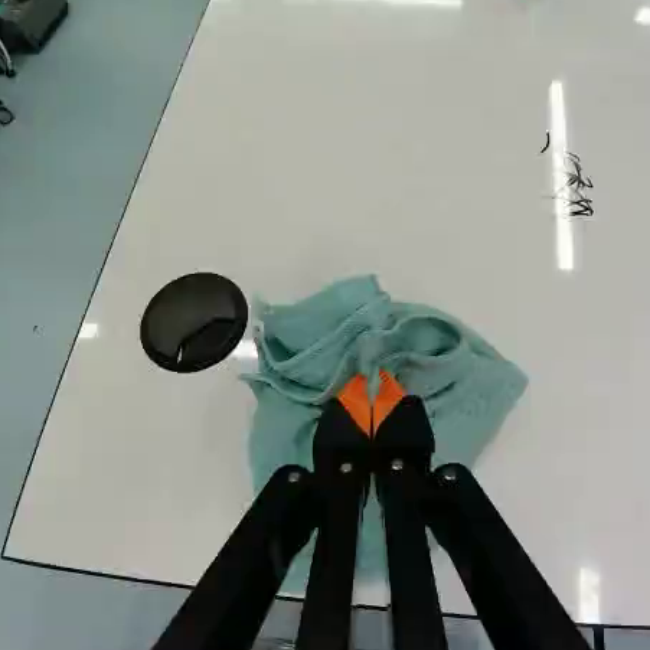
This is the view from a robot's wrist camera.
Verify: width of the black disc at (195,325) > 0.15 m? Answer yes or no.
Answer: no
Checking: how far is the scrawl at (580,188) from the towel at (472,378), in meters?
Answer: about 0.25 m
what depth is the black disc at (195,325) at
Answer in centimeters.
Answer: about 29 cm
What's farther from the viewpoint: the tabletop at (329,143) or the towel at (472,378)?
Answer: the tabletop
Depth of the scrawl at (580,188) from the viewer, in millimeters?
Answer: about 331 mm
